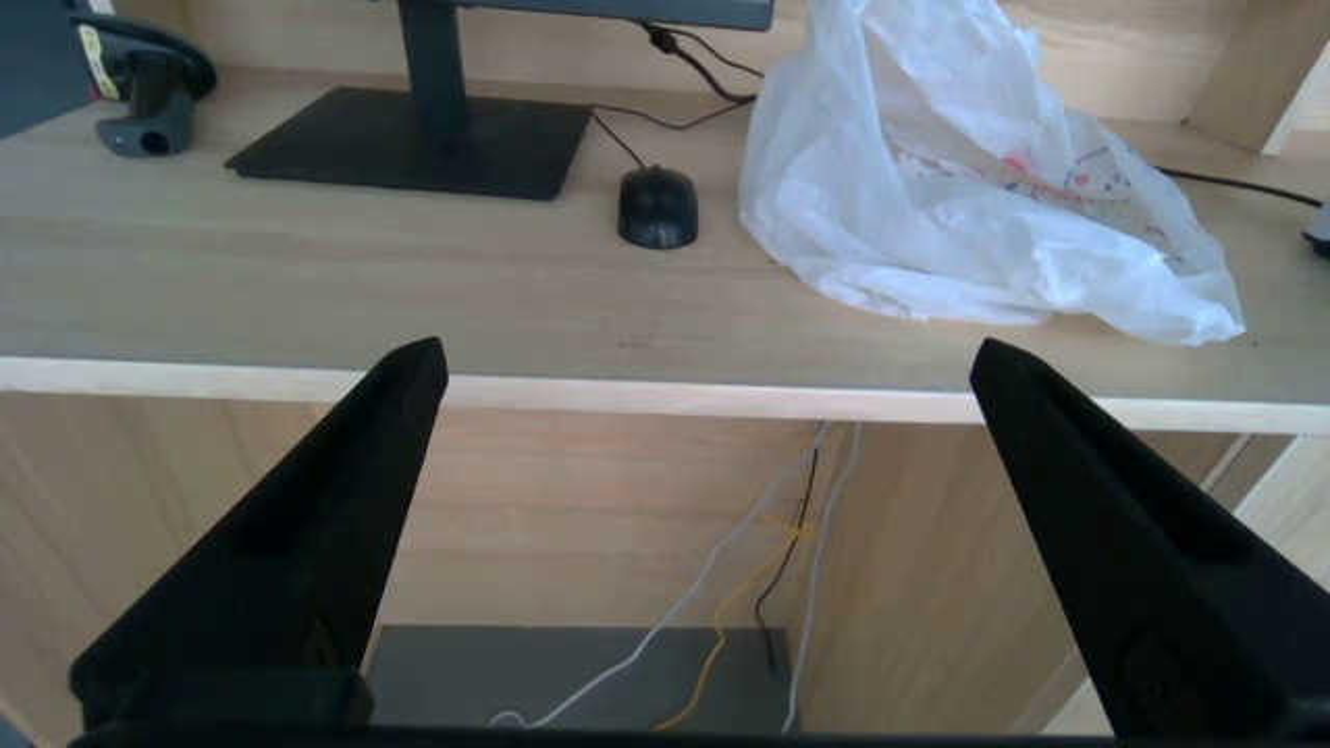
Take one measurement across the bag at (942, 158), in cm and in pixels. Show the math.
Physical span ≈ 29.2 cm
Edges: (749, 140), (1169, 180)
Span in pixels = √((1169 − 749)² + (180 − 140)²) = 422 px
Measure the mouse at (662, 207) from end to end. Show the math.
Physical span ≈ 4.7 cm
Edges: (620, 207), (697, 207)
Span in pixels = 697 − 620 = 77 px
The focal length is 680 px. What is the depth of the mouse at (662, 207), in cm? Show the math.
Depth = focal length × physical span / span in pixels = 680 × 4.7 / 77 = 41.5 cm
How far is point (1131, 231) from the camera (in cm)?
44.9
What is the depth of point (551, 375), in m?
0.303
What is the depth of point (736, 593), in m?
1.143
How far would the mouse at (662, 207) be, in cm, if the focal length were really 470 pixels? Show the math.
Depth = focal length × physical span / span in pixels = 470 × 4.7 / 77 = 28.7 cm
